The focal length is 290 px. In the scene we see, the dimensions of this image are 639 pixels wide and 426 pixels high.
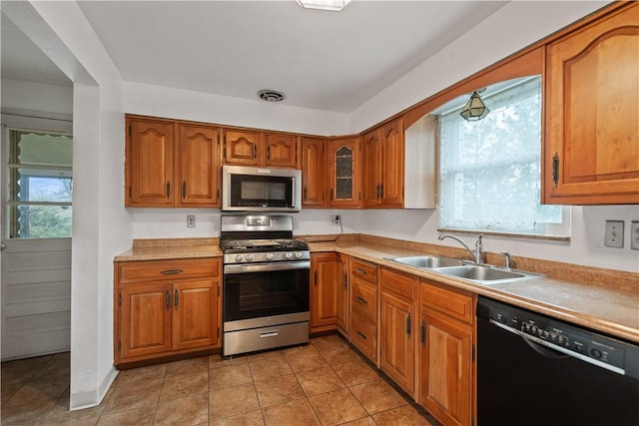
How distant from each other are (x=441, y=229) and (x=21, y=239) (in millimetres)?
3612

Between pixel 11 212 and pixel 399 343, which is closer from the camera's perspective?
pixel 399 343

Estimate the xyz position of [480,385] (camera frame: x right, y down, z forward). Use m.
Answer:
(0.79, 0.84, 1.43)

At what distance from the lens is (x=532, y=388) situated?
1.22 meters

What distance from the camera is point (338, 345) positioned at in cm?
279

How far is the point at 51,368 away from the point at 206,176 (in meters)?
2.00

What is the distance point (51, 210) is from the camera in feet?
8.74

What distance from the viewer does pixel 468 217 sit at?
2322mm

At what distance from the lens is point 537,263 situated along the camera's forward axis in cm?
175

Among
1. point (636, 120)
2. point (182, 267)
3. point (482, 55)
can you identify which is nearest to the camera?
point (636, 120)

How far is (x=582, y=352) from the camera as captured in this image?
1031mm

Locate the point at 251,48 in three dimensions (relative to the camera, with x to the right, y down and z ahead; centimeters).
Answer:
(-51, -122, 217)

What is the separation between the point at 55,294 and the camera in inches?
104

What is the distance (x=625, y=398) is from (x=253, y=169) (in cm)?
279

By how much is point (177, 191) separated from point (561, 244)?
2950 mm

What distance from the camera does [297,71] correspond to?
2521mm

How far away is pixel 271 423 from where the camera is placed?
177 cm

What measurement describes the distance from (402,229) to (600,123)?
1847 millimetres

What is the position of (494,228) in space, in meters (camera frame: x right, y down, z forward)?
(1.24, 0.11, 2.08)

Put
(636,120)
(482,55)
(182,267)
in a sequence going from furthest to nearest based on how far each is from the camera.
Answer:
1. (182,267)
2. (482,55)
3. (636,120)

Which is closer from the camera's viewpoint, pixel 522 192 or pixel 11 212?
pixel 522 192

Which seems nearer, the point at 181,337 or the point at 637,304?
the point at 637,304

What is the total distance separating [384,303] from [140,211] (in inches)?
96.9
